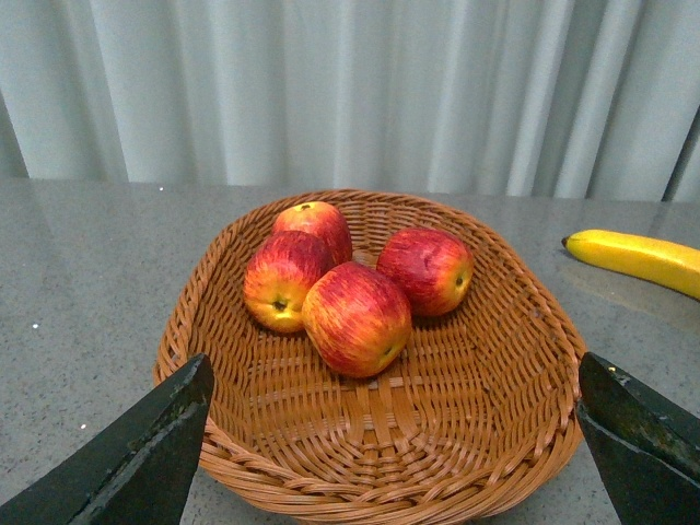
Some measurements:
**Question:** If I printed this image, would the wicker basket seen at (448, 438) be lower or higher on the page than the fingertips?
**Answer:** lower

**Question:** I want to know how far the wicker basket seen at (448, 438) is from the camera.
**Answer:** approximately 25.0cm

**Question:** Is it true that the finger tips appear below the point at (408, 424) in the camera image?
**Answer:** no

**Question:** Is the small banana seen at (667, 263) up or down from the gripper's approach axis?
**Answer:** down

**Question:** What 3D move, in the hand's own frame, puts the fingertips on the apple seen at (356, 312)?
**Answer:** left by 0.5cm, down by 8.2cm, forward by 13.5cm

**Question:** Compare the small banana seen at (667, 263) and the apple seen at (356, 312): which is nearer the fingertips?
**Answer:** the apple

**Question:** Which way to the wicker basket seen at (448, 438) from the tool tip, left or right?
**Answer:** right

